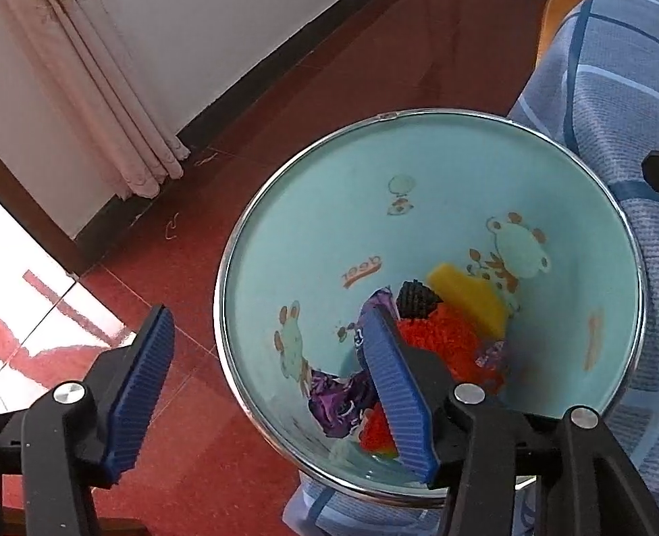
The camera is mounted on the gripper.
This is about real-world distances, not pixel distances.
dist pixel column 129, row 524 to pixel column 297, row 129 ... 115.9cm
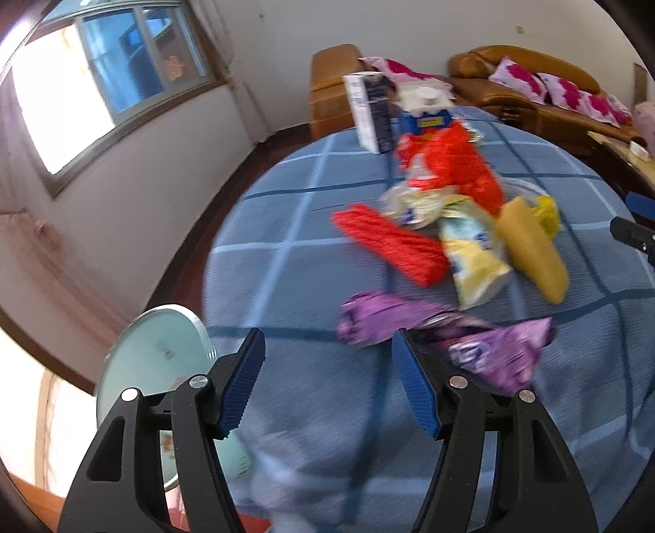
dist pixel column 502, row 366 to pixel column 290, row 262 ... 19.6cm
